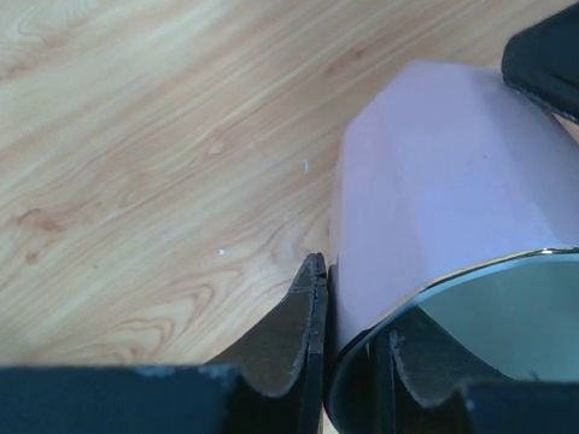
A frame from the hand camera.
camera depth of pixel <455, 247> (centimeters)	9
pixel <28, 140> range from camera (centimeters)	29
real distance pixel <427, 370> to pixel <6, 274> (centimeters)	29
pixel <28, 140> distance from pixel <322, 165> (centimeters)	15
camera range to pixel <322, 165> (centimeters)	27
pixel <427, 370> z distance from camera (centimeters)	7
